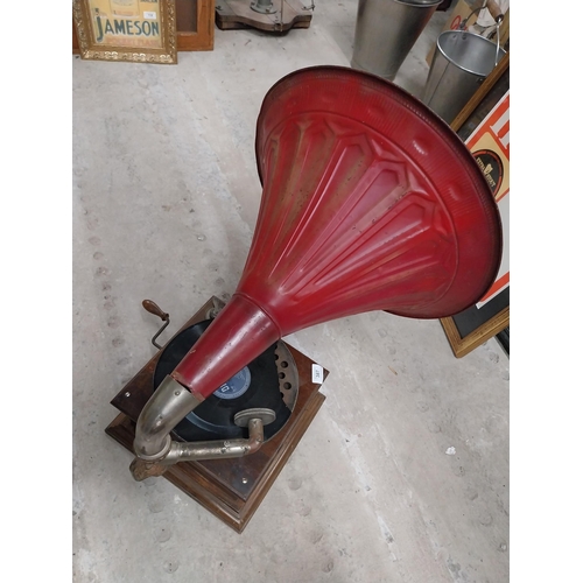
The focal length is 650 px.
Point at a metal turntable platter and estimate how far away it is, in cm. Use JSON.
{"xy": [236, 391], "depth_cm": 117.1}
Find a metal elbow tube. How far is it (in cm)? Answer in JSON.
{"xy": [162, 419], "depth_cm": 94.6}
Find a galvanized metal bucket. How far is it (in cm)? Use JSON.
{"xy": [458, 71], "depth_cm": 176.2}
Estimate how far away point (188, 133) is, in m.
1.787
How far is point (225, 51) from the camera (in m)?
2.055
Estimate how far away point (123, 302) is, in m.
1.437
